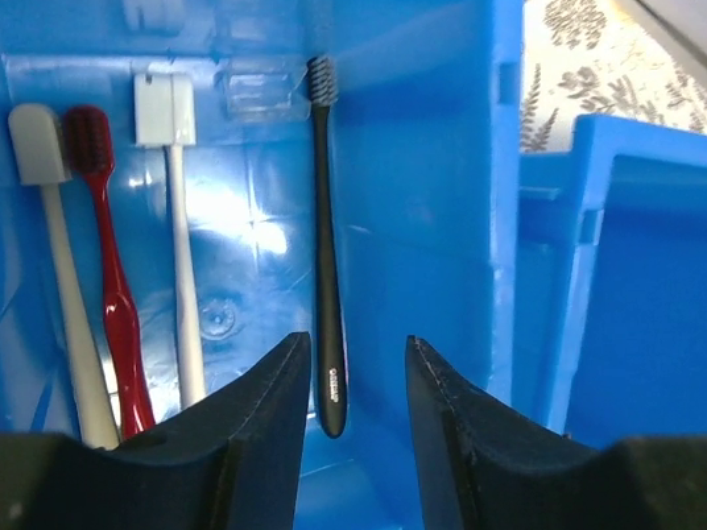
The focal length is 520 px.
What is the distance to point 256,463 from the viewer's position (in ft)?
0.263

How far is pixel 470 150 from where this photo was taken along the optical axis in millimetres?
164

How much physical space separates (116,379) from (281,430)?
13.8 cm

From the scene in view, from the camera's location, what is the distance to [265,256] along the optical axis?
0.779ft

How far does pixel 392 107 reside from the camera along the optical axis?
0.199 m

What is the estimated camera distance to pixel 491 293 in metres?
0.163

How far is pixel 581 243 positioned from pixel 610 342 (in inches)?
6.89

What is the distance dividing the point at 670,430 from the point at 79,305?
30.3 cm

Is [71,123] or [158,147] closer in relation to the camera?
[71,123]

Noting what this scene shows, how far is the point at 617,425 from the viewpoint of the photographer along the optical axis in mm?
308

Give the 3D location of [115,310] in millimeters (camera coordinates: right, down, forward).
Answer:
(-95, 18, 207)

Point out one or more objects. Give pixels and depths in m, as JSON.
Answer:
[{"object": "pale grey brush", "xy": [75, 313], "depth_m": 0.199}, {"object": "red brush", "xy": [115, 294], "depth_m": 0.206}, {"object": "dark brush", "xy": [326, 255], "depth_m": 0.245}]

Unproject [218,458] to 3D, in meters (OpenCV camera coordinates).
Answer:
(-0.017, 0.024, 0.063)

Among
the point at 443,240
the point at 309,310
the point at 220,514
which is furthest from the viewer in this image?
the point at 309,310

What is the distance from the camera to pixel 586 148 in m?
0.168

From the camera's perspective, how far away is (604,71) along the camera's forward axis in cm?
30.7

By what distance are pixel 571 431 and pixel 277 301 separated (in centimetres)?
22.6

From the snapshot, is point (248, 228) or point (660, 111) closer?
point (248, 228)
